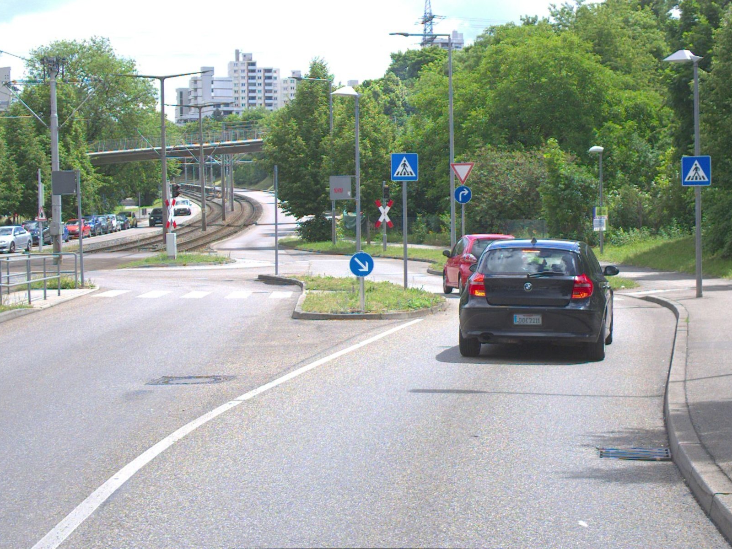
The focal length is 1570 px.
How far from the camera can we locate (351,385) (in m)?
15.4

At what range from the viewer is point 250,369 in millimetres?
16968

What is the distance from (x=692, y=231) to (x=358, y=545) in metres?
54.4

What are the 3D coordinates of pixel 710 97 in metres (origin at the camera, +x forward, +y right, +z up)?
(45.16, 9.92, 5.07)

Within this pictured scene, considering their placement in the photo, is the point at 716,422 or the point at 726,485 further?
the point at 716,422

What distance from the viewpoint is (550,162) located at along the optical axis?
2747 inches

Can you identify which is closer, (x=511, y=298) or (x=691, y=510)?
(x=691, y=510)

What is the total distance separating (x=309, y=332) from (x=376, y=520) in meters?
14.7

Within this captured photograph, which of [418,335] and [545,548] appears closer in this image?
[545,548]

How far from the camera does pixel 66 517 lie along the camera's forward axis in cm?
850

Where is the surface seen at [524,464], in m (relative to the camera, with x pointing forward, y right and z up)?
(10.51, 1.06, -1.26)

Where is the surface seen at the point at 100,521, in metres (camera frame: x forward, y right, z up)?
(8.36, -1.42, -1.31)

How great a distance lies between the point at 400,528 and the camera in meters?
8.26

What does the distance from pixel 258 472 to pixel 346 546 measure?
2355 mm

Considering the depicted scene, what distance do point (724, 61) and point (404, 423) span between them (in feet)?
130

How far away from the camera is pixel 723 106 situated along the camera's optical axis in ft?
148

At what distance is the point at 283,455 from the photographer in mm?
10795

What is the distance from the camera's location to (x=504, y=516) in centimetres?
863

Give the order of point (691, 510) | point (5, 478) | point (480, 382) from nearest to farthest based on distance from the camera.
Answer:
1. point (691, 510)
2. point (5, 478)
3. point (480, 382)

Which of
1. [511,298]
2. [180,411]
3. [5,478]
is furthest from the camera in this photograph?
[511,298]

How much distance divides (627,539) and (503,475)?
2055mm

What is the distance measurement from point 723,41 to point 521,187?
822 inches

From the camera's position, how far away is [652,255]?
51.8 meters
